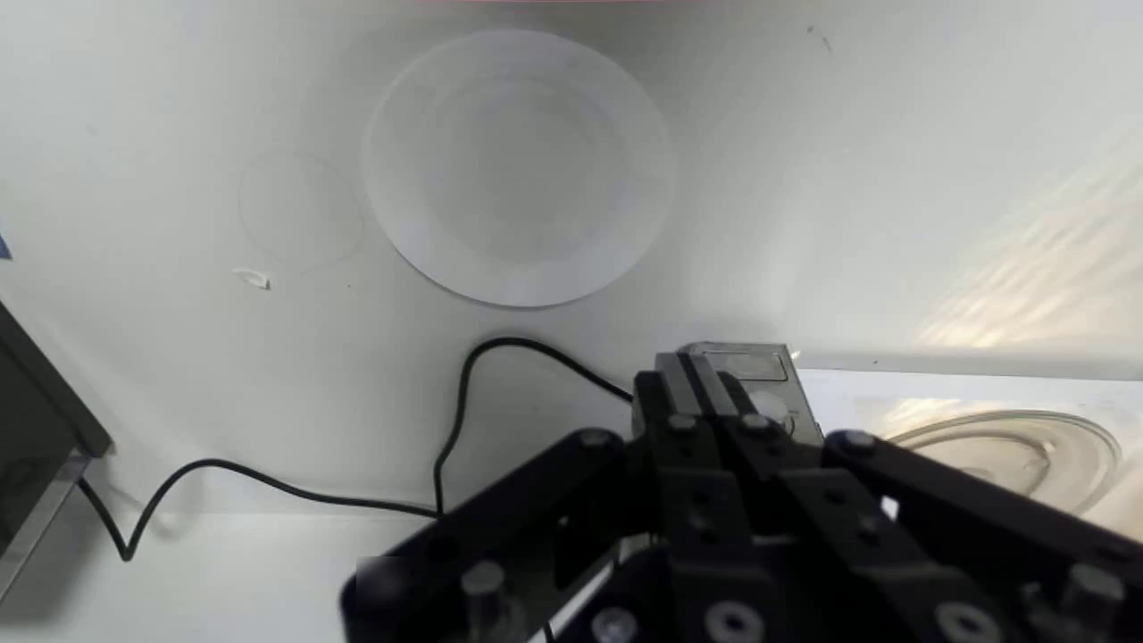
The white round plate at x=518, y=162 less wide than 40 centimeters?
Yes.
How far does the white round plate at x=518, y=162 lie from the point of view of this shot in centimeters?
38.0 centimeters from the camera.
